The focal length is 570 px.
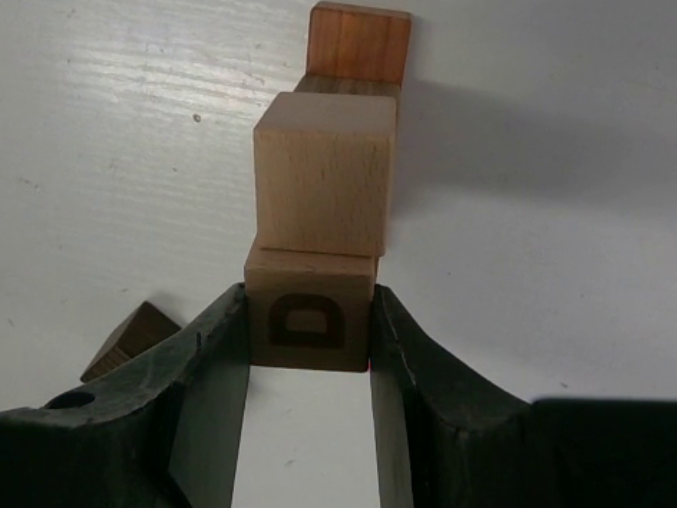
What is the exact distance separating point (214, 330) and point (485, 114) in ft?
0.40

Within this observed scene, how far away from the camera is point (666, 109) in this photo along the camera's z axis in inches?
7.04

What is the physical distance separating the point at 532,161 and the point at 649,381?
114mm

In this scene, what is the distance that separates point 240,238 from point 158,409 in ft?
0.50

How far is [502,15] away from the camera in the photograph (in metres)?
0.17

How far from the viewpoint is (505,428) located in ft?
0.14

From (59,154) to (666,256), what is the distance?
22.9cm

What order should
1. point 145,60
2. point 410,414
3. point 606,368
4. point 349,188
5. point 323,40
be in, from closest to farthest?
point 410,414
point 349,188
point 323,40
point 145,60
point 606,368

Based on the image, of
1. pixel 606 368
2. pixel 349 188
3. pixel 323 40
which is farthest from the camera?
pixel 606 368

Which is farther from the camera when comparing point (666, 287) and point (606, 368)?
point (606, 368)

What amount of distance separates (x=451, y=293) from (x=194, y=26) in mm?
136

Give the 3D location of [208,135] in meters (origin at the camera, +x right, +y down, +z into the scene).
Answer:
(-0.047, -0.043, 0.200)

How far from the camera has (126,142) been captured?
20.4 cm

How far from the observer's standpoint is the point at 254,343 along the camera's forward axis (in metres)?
0.14

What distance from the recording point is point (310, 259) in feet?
0.43

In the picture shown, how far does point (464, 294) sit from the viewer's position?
0.22 m

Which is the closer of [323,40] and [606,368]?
[323,40]

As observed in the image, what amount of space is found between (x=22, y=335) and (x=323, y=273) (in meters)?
0.20

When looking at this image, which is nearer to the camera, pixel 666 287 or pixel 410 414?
pixel 410 414

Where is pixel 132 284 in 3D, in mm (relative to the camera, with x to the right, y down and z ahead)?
(-88, 13, 239)

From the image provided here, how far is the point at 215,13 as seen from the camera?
0.18m

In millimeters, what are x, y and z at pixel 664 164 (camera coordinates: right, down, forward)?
(110, -30, 188)

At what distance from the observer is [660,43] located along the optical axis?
16.9cm
